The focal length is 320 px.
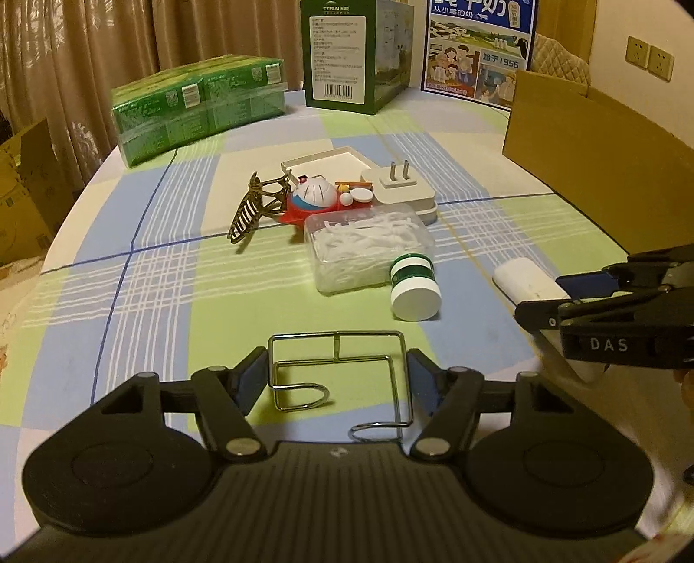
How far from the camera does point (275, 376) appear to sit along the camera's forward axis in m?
0.18

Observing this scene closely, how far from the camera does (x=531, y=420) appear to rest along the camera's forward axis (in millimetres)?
62

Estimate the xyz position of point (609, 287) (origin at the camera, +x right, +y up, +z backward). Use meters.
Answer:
(0.185, -0.008, -0.165)

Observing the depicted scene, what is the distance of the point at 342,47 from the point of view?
0.41m

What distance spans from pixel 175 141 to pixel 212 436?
451 mm

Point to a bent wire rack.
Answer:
[369,336]

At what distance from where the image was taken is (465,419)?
69 millimetres

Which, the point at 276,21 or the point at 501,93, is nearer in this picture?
the point at 501,93

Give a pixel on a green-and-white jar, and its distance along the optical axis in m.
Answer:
[414,285], 0.186 m

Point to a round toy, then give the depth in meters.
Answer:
[314,197], 0.240 meters

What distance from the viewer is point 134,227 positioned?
0.919ft

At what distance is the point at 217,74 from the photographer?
374 millimetres

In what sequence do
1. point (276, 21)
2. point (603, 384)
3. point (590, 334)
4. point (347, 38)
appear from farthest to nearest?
point (276, 21) > point (347, 38) > point (603, 384) > point (590, 334)

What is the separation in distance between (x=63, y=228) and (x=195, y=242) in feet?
0.70

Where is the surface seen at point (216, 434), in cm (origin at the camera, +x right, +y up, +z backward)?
(-2.8, -3.6, -6.3)

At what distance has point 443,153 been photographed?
38.4 centimetres

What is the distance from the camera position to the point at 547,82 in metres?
0.27

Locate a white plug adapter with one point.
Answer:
[401,190]

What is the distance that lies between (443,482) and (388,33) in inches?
22.77

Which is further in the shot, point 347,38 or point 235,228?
point 347,38

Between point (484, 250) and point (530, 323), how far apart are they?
86mm
